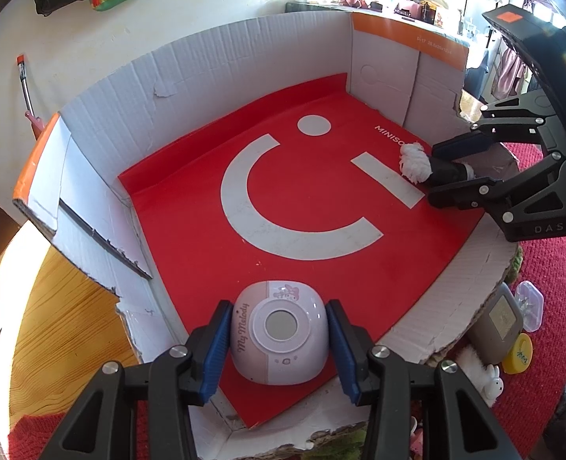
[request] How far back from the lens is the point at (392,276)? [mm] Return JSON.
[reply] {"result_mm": 142}
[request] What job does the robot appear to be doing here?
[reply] Handling items in a cardboard box
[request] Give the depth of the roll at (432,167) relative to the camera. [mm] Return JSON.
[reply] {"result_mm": 157}
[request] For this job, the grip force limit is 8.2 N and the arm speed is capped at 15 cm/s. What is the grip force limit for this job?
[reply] 8.2 N
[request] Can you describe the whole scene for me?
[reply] Two black robotic grippers are working at an open white cardboard box with a red sheet bearing pale shapes inside. A round whitish item is near the front of the box, and a dark item with a fluffy white end is at the right. Outside the box are a wooden surface, a red textured cloth and an assortment of small objects.
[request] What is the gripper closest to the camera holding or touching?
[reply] It has a round, whitish roll-like item between its two black fingers.
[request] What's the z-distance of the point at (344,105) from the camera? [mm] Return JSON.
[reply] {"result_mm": 230}
